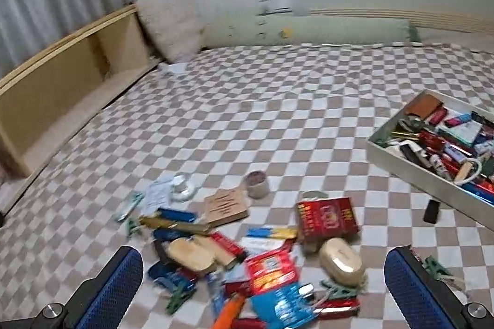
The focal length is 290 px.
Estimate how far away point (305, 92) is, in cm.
75.9
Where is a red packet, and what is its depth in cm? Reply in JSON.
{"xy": [271, 269], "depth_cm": 37.7}
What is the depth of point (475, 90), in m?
0.63
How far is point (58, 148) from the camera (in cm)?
73.1
